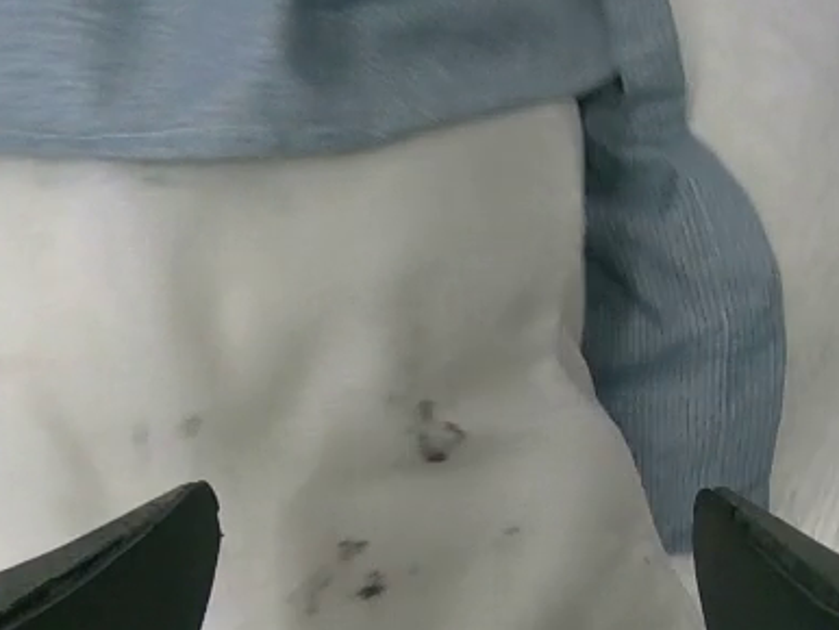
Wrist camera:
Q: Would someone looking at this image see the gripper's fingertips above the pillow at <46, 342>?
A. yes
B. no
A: B.
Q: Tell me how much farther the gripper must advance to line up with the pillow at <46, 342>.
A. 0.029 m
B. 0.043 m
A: B.
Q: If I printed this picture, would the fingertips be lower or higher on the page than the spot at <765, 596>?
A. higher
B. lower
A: A.
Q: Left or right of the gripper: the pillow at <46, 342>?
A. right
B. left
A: B.
